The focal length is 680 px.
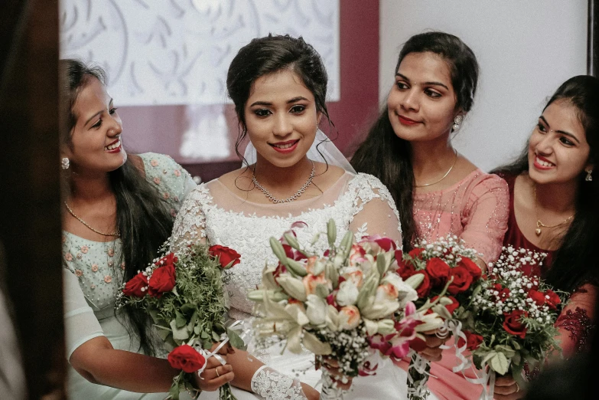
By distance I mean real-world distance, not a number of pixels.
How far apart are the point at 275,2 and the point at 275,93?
2318 millimetres

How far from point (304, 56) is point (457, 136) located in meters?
1.78

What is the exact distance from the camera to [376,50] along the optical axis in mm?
4660

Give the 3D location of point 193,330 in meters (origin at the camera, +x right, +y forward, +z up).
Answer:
(-0.30, 1.96, -0.37)

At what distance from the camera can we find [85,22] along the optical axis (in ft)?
13.3

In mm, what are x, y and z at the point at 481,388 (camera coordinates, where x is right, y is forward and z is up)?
(618, 2316, -638)

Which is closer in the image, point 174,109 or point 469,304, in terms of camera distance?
point 469,304

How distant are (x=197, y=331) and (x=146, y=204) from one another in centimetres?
80

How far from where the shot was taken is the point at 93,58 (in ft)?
13.4

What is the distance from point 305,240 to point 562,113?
108cm

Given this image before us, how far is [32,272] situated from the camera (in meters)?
0.84

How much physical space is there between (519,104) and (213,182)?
6.30 feet

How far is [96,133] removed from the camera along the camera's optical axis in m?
2.42

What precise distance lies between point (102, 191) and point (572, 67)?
228 centimetres

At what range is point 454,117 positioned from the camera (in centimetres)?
268

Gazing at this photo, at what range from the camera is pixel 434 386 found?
2266mm

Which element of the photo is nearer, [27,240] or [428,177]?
[27,240]

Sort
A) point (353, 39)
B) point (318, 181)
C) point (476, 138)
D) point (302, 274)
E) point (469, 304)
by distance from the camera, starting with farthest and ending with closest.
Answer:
point (353, 39), point (476, 138), point (318, 181), point (469, 304), point (302, 274)

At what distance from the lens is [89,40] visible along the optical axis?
4.07 meters

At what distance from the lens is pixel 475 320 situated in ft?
6.48

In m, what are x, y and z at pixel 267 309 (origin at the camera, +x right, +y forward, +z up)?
(-0.07, 1.59, -0.25)

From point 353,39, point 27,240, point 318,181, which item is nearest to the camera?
point 27,240
